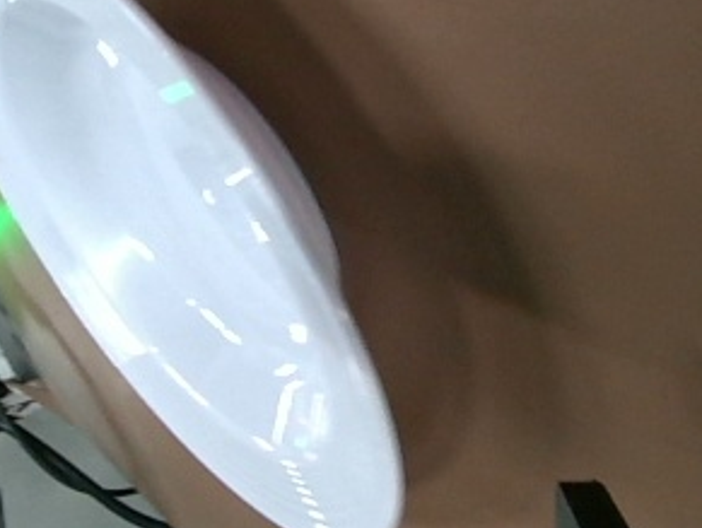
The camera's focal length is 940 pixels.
Q1. What is the true 3D distance from the spot at pixel 240,384 to the spot at pixel 322,461 (inches)?
A1. 2.3

Q2. Find the distance between the spot at pixel 560,505 and the camera. Use inches.
A2. 5.8

Q3. Next: the spot at pixel 322,461 or the spot at pixel 240,384, which is closer to the camera?
A3. spot at pixel 322,461

Q4. What's the as-the-crow-flies distance from the spot at pixel 97,399 to the spot at pixel 560,505 (inches)?
A4. 22.4

Q5. Let me check the distance from the spot at pixel 30,114 to the spot at pixel 254,68. Use inches.
A5. 4.5

Q6. I need to know if the spot at pixel 97,399 is closer than 10 inches to the camera. (yes/no)
A6. No.

Q7. Quick one: depth of the spot at pixel 30,114 (inches)?
A7. 12.3

Q8. depth of the spot at pixel 425,165
Use inches.
A8. 8.0

